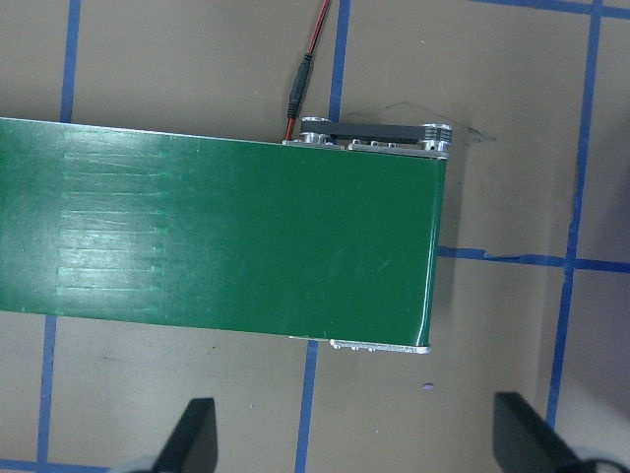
Prompt: please estimate depth for pixel column 492, row 46
(in inches) Tell me briefly.
Response: I'd estimate 16.7 inches.

Prompt: Which is at a greater distance from the camera, pixel column 210, row 124 or pixel column 402, row 320? Tell me briefly.
Response: Pixel column 210, row 124 is deeper.

Prompt: Depth to pixel column 344, row 330, please. (in inches) Tell me briefly.
Response: Depth: 14.2 inches.

Prompt: Please verify whether the lens is less than 40 inches from pixel column 268, row 129. Return a boolean.
Response: true

Prompt: Pixel column 598, row 202 is how far from pixel column 268, row 129 (inches)? Tell me briefly.
Response: It comes to 12.7 inches.

Prompt: Between pixel column 492, row 46 and pixel column 210, row 124, what's the distance (inches)? Tell me briefly.
Response: Roughly 10.7 inches.

